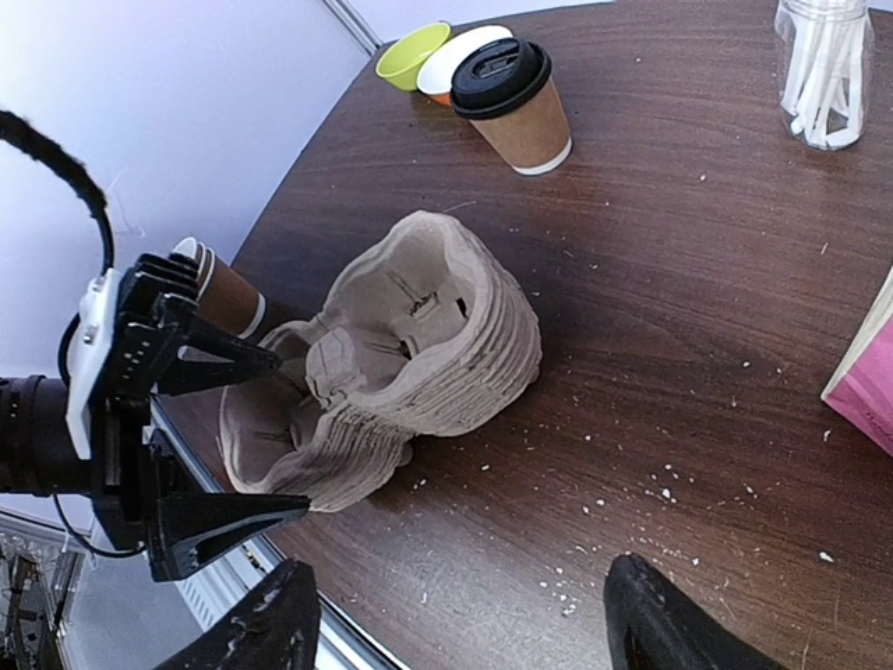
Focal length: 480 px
Prompt: I need the offset from my fingertips to the cup near column 504, row 91 along my own left/right, up/down and forward/back axes. Measure in millimetres. Number only. Positive means left and up and forward.
Response: -36, 124, 301

